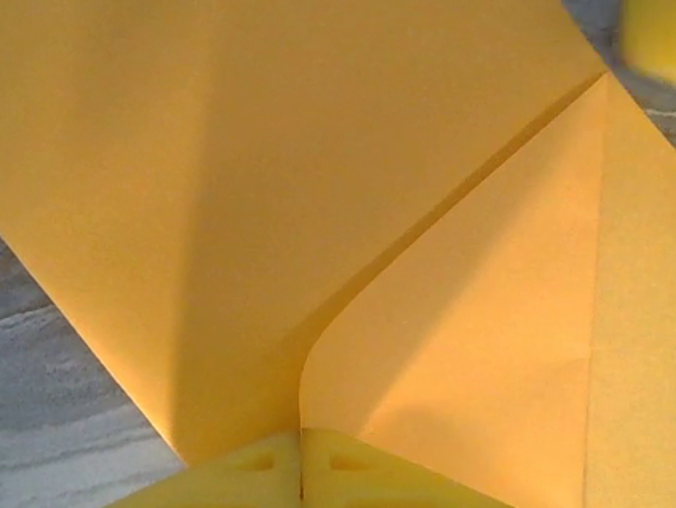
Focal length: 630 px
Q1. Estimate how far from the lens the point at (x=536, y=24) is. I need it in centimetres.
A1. The depth is 11.0 cm.

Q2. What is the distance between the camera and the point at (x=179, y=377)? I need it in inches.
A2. About 3.5 in.

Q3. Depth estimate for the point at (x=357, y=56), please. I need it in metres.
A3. I'd say 0.099 m.

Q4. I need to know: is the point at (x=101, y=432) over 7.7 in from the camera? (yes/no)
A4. no

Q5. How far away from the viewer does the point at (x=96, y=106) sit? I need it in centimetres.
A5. Around 8.5 cm.

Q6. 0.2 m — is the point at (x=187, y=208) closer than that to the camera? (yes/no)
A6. yes

